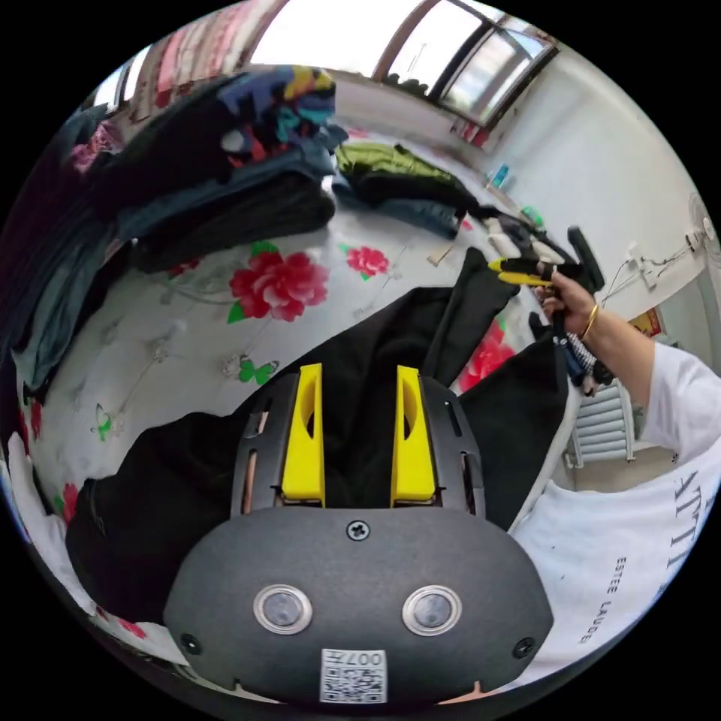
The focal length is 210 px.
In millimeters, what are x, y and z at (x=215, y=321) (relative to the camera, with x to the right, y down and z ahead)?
(-187, -56, 224)

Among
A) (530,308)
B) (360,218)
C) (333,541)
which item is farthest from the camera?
(530,308)

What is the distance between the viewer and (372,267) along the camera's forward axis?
1.095ft

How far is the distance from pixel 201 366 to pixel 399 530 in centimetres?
25.5

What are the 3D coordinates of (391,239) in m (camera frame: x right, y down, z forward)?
(0.056, -0.256, 0.382)

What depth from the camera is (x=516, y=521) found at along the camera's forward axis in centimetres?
24.9

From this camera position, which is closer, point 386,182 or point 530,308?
point 386,182

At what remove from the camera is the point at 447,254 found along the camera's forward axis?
1.394 ft

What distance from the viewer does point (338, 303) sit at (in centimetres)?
28.7

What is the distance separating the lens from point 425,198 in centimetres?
41.1

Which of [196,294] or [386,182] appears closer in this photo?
[196,294]

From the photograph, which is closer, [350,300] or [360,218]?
[350,300]

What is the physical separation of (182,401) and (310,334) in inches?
6.87

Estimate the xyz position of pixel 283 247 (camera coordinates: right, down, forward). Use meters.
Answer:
(-0.130, -0.190, 0.296)

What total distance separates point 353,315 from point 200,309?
0.686 ft

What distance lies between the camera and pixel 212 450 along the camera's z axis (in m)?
0.180

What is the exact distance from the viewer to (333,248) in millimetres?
325

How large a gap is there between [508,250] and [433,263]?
0.432 m

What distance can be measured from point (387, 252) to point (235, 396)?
0.344 metres

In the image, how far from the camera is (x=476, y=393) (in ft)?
0.995

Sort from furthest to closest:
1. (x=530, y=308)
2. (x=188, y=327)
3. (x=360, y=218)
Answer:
(x=530, y=308) → (x=360, y=218) → (x=188, y=327)

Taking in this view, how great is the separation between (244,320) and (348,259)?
0.193 metres

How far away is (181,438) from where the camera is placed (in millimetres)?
165
